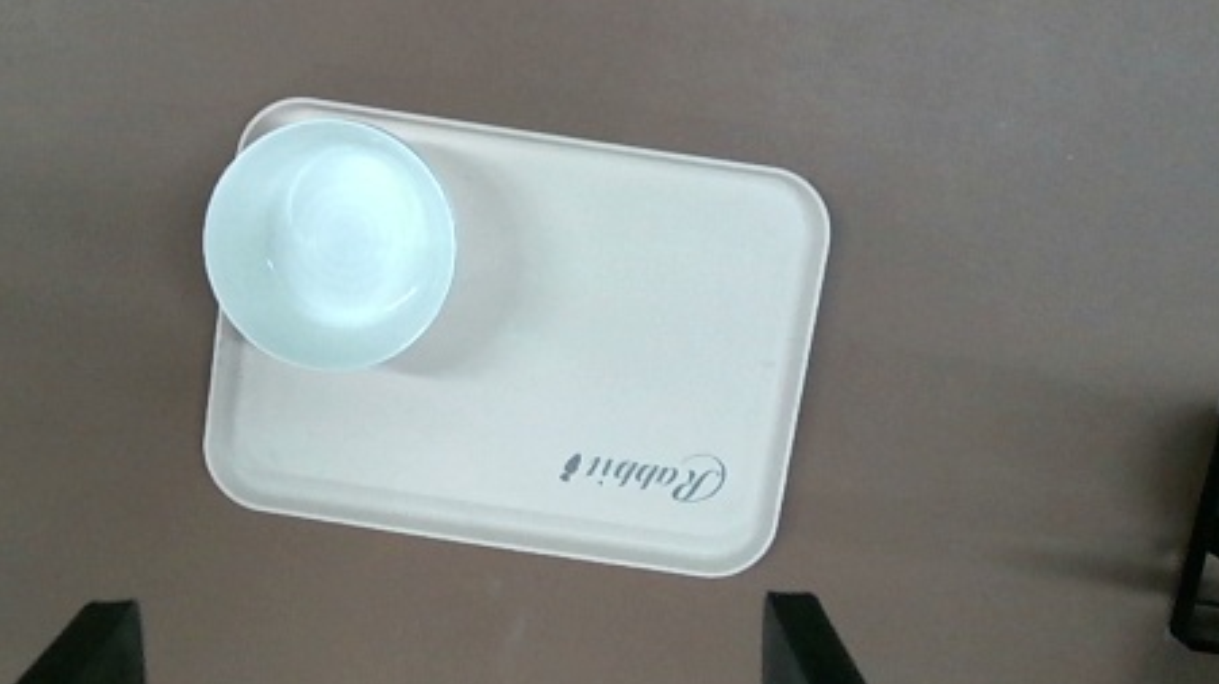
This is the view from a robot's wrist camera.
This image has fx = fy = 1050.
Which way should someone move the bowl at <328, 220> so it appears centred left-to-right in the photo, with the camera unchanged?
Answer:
right
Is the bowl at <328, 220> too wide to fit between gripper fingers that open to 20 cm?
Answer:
no
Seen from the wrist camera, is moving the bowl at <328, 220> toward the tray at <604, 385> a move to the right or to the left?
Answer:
right
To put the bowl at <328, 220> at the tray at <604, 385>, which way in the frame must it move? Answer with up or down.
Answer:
down
